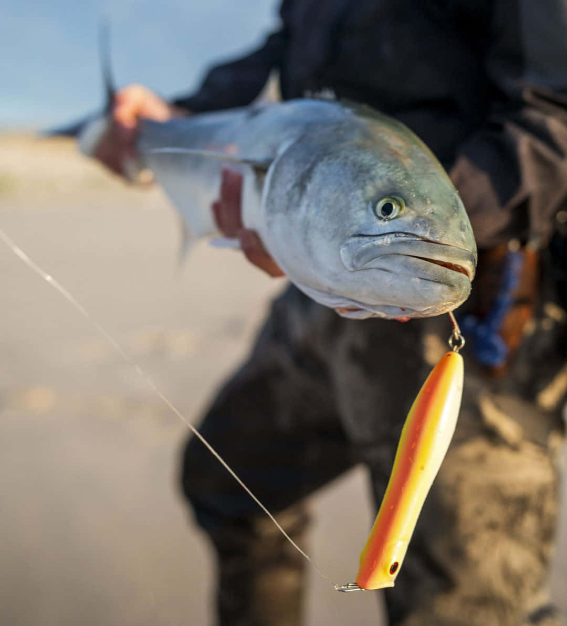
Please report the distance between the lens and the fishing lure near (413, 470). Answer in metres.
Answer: It's about 0.546m away.
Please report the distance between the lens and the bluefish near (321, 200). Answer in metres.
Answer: It's about 0.592m away.
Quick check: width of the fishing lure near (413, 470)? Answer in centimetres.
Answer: 2.5cm wide.
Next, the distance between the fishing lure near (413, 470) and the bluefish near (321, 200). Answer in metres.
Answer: Just about 0.189m.
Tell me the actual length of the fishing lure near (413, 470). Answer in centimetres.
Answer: Approximately 17.0cm.
